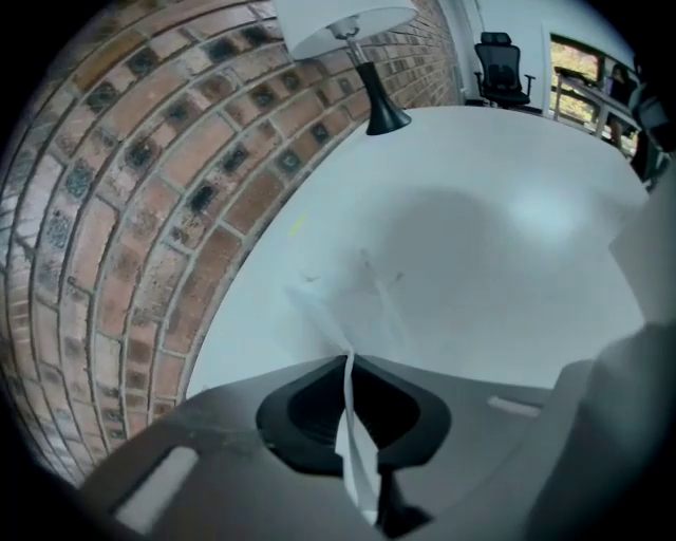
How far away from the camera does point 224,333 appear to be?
19.7 cm

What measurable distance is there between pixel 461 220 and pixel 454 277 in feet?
0.17

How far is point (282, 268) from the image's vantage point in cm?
18.9

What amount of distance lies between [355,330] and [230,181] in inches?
10.59

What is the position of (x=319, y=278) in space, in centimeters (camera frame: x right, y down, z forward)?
(-2.3, 0.2, 15.4)

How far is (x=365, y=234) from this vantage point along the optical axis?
152mm

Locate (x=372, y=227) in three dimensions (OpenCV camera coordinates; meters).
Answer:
(0.028, -0.047, 0.151)

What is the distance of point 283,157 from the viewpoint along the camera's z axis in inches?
9.26

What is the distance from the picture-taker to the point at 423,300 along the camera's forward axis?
0.339 ft

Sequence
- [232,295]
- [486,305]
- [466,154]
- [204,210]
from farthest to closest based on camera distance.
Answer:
[232,295] > [204,210] > [466,154] > [486,305]

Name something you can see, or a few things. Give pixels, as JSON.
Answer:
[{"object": "tissue", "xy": [357, 453]}]

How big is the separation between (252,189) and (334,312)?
23.9 cm

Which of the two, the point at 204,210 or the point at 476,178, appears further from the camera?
the point at 204,210

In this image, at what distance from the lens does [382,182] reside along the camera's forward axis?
175 mm

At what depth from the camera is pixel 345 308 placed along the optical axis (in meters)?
0.13

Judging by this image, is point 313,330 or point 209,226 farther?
point 209,226

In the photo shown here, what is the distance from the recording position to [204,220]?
7.24 inches

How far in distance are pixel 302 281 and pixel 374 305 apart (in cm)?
8.2
